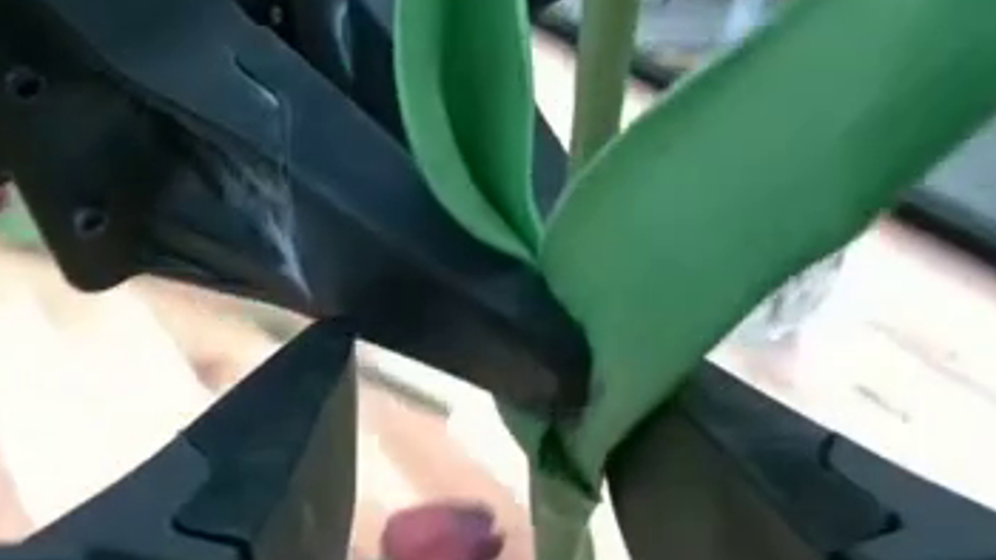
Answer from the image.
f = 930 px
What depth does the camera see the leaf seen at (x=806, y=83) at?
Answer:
7.1 centimetres
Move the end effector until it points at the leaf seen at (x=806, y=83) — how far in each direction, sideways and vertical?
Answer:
2.1 centimetres to the right; 3.9 centimetres up
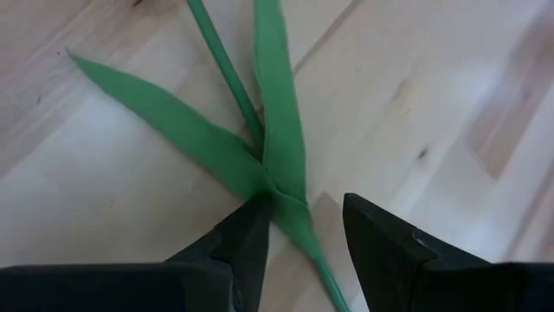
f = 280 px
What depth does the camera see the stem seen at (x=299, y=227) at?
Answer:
10.7 centimetres
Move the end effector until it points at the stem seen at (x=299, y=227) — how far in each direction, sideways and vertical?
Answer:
0.3 centimetres to the left; 0.6 centimetres down
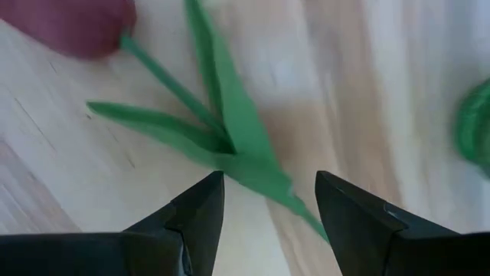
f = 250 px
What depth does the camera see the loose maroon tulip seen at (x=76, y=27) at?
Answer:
9.5 centimetres
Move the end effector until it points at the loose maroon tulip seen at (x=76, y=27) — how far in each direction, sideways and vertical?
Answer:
7.7 centimetres to the left; 6.4 centimetres up
